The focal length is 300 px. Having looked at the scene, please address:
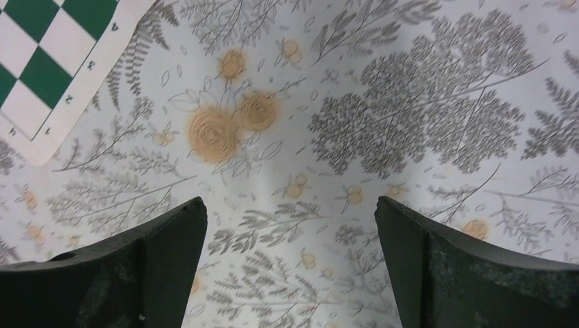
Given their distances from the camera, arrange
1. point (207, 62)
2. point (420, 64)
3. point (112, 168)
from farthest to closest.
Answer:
point (112, 168)
point (207, 62)
point (420, 64)

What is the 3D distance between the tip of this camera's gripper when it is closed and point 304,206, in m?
0.09

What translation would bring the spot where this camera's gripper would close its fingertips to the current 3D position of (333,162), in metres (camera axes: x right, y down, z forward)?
(0.032, -0.022, 0.076)

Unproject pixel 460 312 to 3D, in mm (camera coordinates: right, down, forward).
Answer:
(43, 37, 75)

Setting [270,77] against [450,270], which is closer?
[450,270]

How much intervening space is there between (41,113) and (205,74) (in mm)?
153

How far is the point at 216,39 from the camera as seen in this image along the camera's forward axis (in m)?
0.21

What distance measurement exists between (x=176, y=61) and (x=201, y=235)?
0.15m

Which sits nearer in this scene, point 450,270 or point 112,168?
point 450,270

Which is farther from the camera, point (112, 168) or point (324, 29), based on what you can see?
point (112, 168)

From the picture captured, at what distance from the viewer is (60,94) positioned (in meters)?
0.24

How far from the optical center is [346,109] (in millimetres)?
214

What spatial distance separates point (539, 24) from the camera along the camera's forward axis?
0.18 meters

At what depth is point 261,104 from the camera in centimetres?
22.2

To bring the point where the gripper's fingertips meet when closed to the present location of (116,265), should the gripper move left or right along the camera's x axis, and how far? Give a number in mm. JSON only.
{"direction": "left", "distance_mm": 44}

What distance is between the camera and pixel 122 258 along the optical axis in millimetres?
77

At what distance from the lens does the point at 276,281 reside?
257 mm

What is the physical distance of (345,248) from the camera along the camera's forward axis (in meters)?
0.24

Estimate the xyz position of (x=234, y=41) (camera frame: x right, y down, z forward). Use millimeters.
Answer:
(-42, -92, 214)

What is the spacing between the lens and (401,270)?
11.5cm

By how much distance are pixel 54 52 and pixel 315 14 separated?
0.692 feet

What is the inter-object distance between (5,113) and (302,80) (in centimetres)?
26.1

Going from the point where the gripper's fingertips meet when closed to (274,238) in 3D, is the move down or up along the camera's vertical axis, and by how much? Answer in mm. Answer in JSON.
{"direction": "down", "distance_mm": 41}

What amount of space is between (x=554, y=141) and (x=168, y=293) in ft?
0.82

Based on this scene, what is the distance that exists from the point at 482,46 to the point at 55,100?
0.33 m

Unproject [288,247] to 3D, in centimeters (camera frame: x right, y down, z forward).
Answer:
(-0.3, 6.7, 24.7)

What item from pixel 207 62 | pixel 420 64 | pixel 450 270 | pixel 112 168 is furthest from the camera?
pixel 112 168
